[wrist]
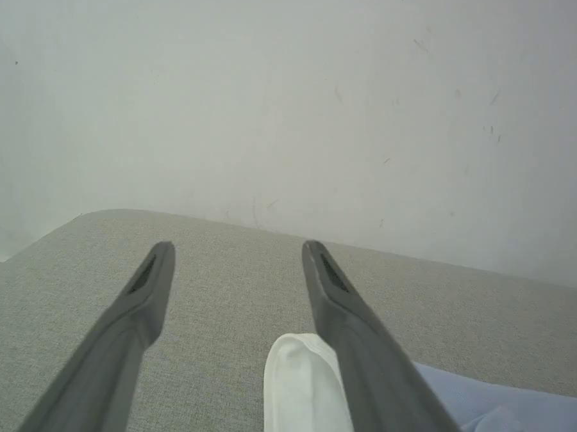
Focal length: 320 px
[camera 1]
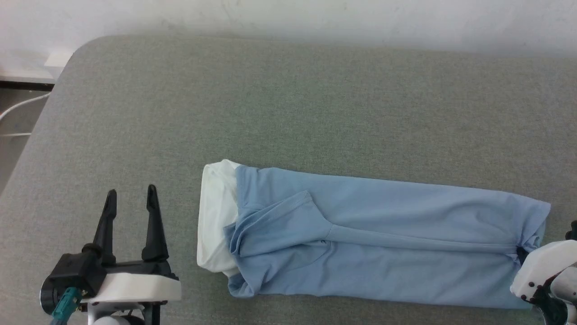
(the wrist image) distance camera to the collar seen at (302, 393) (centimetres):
24.7
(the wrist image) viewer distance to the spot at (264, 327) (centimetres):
30.6
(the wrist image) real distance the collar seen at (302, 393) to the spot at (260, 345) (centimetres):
5.6
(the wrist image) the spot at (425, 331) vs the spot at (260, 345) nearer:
spot at (260, 345)
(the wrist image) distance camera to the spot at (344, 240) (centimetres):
68.9
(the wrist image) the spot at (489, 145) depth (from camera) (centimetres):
58.6
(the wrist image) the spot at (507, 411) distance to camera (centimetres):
26.8
